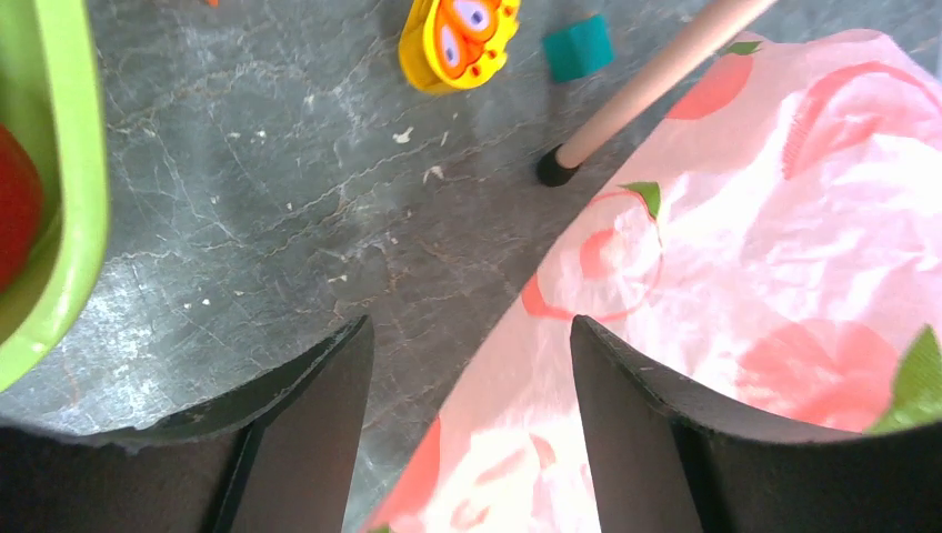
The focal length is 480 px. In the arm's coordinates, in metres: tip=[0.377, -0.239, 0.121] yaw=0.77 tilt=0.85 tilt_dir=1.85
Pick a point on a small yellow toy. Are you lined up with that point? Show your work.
Small yellow toy: at (459, 32)
Going straight down, the gripper lands at: (372, 274)
Gap right in the picture ~ 0.032 m
Gap up in the picture ~ 0.110 m
Picture right, in the arm's axes = (cos(yaw), sin(yaw)) = (cos(0.77), sin(0.77)) = (0.718, 0.696)
Picture up, in the arm's axes = (-sin(yaw), cos(yaw)) = (-0.696, 0.718)
Move = gap right * picture right + gap up * picture up = 0.032 * (0.718, 0.696) + 0.110 * (-0.696, 0.718) = (-0.054, 0.101) m
Target = tip + move = (0.377, -0.239) + (-0.054, 0.101) = (0.323, -0.138) m
Length of the move = sqrt((-0.054)**2 + 0.101**2) = 0.115 m
Lined up (within 0.02 m)? 0.115 >= 0.02, so no
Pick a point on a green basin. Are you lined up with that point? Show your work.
Green basin: at (53, 100)
Going straight down, the gripper lands at: (372, 274)
Gap right in the picture ~ -0.097 m
Gap up in the picture ~ 0.062 m
Picture right, in the arm's axes = (cos(yaw), sin(yaw)) = (cos(0.77), sin(0.77)) = (0.718, 0.696)
Picture up, in the arm's axes = (-sin(yaw), cos(yaw)) = (-0.696, 0.718)
Move = gap right * picture right + gap up * picture up = -0.097 * (0.718, 0.696) + 0.062 * (-0.696, 0.718) = (-0.113, -0.023) m
Target = tip + move = (0.377, -0.239) + (-0.113, -0.023) = (0.264, -0.262) m
Length of the move = sqrt((-0.113)**2 + (-0.023)**2) = 0.115 m
Lined up (within 0.02 m)? 0.115 >= 0.02, so no
